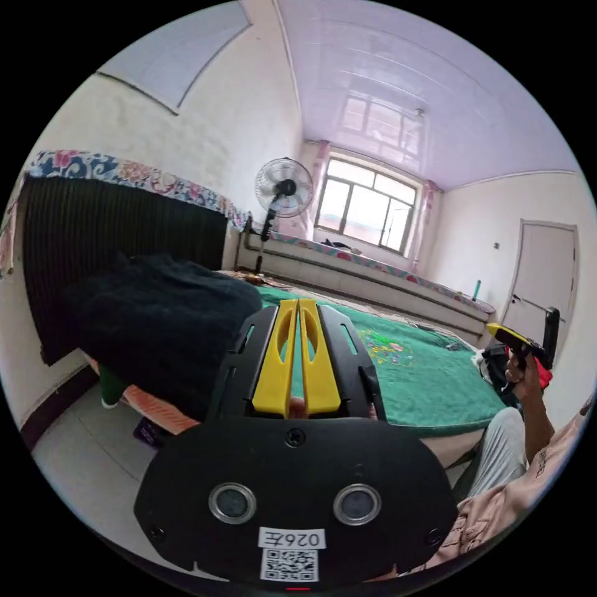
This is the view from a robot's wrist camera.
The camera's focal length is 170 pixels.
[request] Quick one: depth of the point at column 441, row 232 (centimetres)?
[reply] Approx. 293 centimetres.
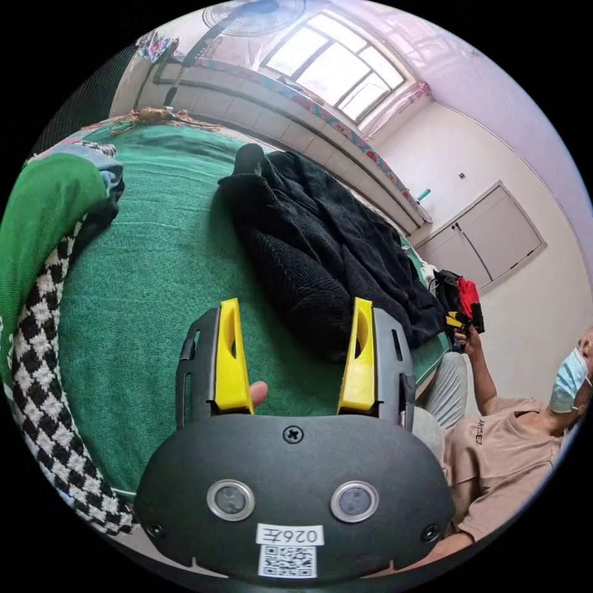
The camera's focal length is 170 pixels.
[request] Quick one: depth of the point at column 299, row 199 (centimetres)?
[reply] Approx. 29 centimetres.
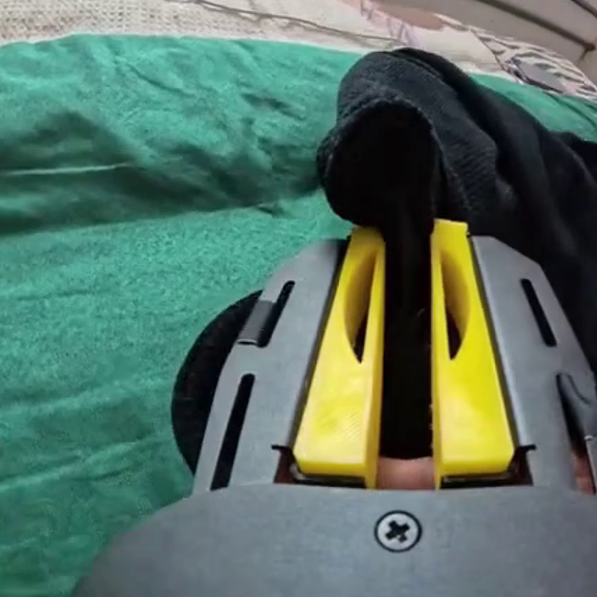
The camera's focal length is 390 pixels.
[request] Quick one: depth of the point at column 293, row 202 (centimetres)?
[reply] Approx. 30 centimetres.
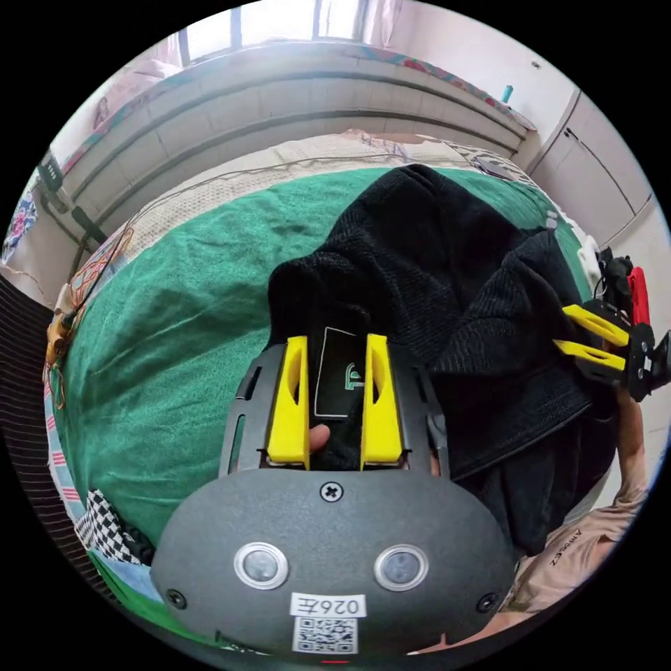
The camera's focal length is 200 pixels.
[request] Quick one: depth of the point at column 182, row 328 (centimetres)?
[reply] Approx. 18 centimetres.
